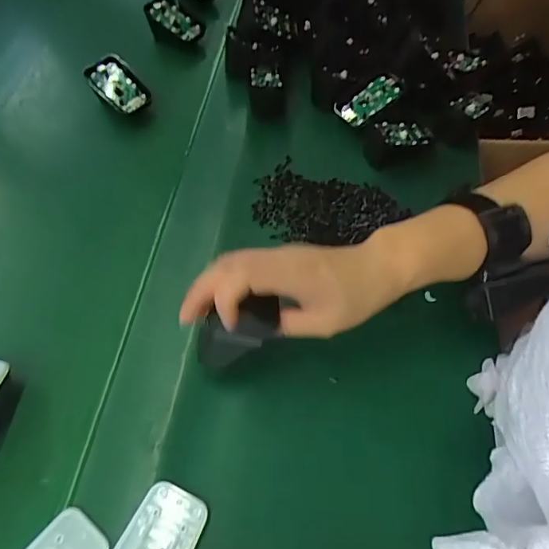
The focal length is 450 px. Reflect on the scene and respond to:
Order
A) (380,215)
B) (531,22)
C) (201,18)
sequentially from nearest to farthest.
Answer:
(380,215), (201,18), (531,22)

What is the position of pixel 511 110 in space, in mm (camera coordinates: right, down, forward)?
(423, -292, 795)

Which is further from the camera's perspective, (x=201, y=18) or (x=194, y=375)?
(x=201, y=18)

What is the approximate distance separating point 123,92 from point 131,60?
1.50 metres

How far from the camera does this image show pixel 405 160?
438mm

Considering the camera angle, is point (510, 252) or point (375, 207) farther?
point (375, 207)

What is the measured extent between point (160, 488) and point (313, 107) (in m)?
0.38

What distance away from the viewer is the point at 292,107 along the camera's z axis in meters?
0.46

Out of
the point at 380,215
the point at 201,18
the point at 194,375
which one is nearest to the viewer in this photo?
the point at 194,375

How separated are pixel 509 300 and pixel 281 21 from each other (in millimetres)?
373

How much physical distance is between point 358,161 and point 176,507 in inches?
13.23

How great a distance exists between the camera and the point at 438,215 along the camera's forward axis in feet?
1.08

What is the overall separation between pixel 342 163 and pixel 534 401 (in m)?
0.30

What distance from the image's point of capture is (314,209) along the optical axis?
418 millimetres

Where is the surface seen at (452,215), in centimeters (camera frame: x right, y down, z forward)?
(13.0, -4.3, 32.6)

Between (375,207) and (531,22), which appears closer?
(375,207)

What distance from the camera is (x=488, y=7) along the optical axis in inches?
29.24

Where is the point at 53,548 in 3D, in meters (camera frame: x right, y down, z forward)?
(-0.137, 0.170, 0.277)

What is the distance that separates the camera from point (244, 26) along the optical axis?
18.56 inches

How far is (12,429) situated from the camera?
1.072ft

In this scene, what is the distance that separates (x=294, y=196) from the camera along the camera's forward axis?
0.42 m

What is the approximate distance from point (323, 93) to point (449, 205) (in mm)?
211

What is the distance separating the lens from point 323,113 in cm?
46.3
